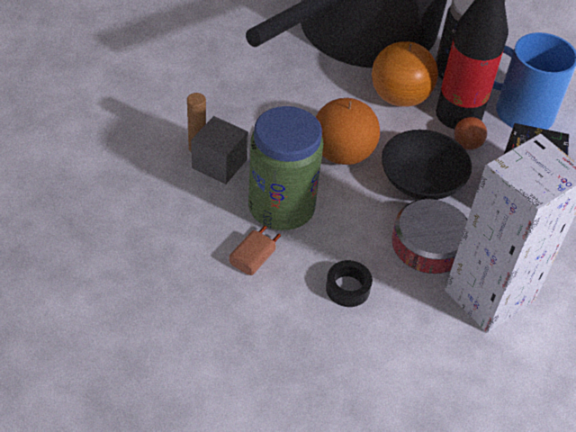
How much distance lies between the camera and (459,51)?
1.08 m

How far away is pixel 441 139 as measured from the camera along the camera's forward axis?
3.634ft

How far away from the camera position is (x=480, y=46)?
3.458 ft

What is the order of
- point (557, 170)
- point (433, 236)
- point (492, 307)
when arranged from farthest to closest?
point (433, 236)
point (492, 307)
point (557, 170)

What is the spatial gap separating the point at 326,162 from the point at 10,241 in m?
0.38

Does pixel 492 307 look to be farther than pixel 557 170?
Yes

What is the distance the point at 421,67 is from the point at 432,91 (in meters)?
0.04

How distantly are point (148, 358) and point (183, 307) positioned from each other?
7.0 centimetres

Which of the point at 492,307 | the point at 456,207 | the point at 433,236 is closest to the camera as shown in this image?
the point at 492,307

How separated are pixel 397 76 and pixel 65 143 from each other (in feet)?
1.34

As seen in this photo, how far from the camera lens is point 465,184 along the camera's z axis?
1099 mm

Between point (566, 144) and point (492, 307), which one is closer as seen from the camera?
point (492, 307)

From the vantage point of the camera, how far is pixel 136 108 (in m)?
1.15

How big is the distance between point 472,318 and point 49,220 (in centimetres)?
47.7

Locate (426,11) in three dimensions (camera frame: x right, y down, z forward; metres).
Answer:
(0.176, -0.261, 1.172)

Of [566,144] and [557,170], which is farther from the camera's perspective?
[566,144]

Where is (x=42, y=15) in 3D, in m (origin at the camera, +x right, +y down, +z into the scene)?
(-0.334, -0.273, 1.253)

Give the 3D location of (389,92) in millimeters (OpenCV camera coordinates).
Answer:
(125, -153, 1139)

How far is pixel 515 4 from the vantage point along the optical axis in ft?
4.37

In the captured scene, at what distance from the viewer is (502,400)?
91.5 cm

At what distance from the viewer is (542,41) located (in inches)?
45.00

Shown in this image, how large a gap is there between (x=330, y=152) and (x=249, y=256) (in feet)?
0.55

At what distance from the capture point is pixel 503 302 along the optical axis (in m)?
0.93
